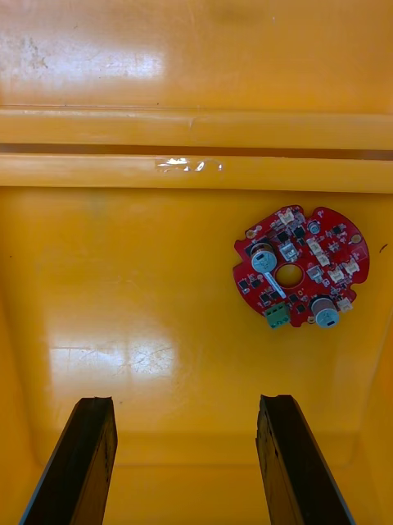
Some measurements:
The circuit board less wide than 4.7 centimetres? -> No.
